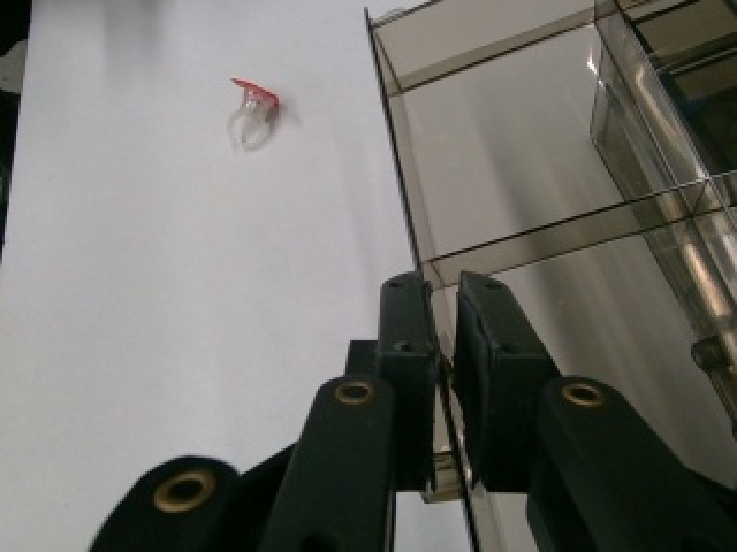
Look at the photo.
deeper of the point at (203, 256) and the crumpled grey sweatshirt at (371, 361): Can't see any crumpled grey sweatshirt.
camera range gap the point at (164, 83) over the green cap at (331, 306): Not in this picture.
